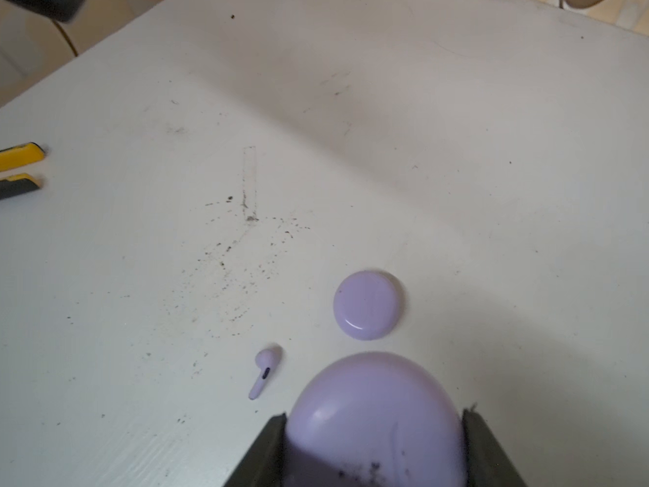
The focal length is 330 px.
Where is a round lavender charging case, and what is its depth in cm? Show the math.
Location: (375, 442)
Endpoints: (285, 450), (464, 450)
Apparent span = 464 - 285 = 179 px
Actual span ≈ 4.5 cm
Depth = focal length · actual span / apparent span = 330 · 4.5 / 179 = 8.3 cm
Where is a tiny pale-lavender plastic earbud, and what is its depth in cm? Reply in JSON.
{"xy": [268, 358], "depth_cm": 23.4}
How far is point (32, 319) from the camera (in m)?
0.265
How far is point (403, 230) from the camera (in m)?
0.290
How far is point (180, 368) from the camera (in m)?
0.244
